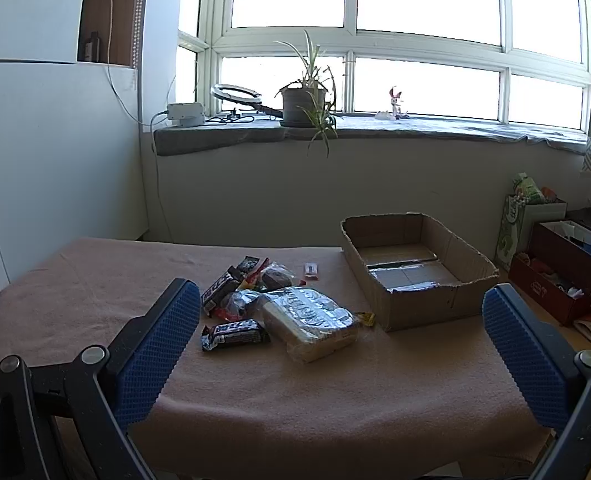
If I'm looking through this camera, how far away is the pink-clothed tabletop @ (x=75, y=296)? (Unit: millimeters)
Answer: 466 millimeters.
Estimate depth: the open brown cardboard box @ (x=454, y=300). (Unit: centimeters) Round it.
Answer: 39 centimeters.
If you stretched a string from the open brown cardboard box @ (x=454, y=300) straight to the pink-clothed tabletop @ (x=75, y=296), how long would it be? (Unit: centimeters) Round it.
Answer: 55 centimeters.
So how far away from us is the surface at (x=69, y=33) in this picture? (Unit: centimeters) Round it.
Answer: 52 centimeters.
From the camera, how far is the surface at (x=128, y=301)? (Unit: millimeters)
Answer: 470 millimeters.
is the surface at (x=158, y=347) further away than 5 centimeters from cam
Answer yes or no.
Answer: Yes.
